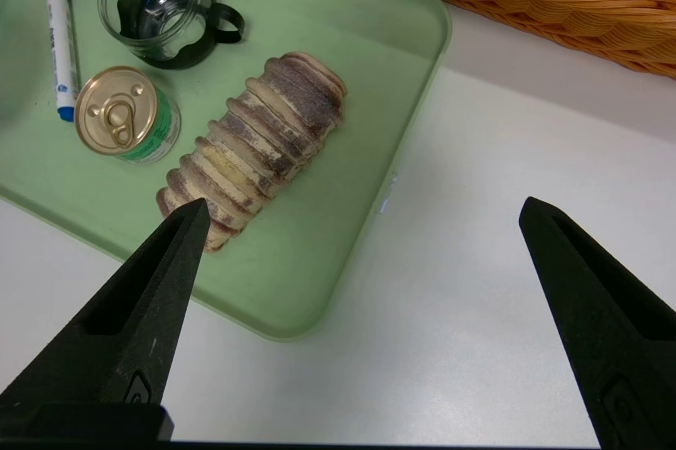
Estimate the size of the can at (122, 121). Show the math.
Physical size ≈ 6.4 cm
Edges: (94, 151), (156, 86)
Size in pixels = √((156 − 94)² + (151 − 86)²) = 90 px
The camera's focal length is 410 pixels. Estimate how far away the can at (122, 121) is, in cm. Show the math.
Distance = focal length × physical size / size in pixels = 410 × 6.4 / 90 = 29.2 cm
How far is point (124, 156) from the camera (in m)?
0.29
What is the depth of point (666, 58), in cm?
23.7
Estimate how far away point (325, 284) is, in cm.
28.5
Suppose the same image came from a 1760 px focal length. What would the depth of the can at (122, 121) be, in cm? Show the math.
Distance = focal length × physical size / size in pixels = 1760 × 6.4 / 90 = 125.2 cm
